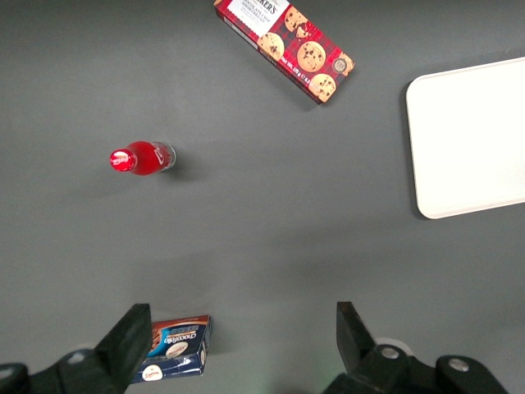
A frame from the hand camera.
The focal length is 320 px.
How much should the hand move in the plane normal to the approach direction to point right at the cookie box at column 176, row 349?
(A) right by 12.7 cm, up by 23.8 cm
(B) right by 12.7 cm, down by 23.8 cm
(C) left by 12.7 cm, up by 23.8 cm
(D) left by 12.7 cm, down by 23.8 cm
(D)
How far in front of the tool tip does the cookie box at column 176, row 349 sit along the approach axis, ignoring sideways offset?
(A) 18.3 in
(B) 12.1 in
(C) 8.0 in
(B)
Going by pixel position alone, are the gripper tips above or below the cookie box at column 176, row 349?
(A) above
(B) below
(A)
